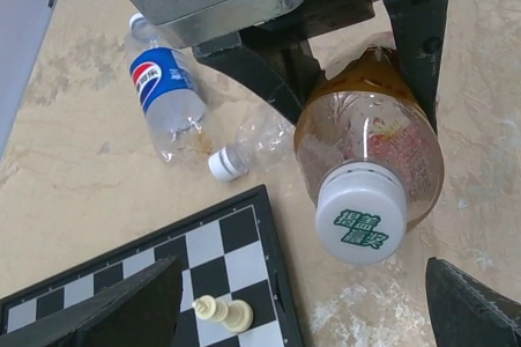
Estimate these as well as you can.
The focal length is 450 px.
A scanner reads this picture one horizontal line at a time, beginning with the top line. Which of the blue-labelled bottle seen at (166, 85) or the small white cap seen at (225, 162) does it reach first?
Answer:
The blue-labelled bottle.
If this photo were mirrored left to right, would the blue-labelled bottle seen at (166, 85) end up on the left half?
Answer:
No.
Pulling the blue-labelled bottle seen at (166, 85) toward the side edge of the photo it's farthest from: right or left?
Answer:
Right.
Treating the picture as a map oriented with north at the top, which is further south: the small white cap seen at (225, 162) or the blue-labelled bottle seen at (166, 85)?
Answer:
The small white cap.
